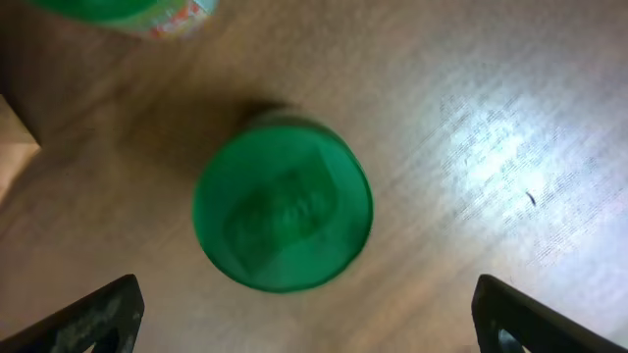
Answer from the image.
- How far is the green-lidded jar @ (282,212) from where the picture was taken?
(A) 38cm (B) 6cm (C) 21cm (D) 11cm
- (D)
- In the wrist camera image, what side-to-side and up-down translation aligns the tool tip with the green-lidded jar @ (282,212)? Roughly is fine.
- left: 1cm / up: 1cm
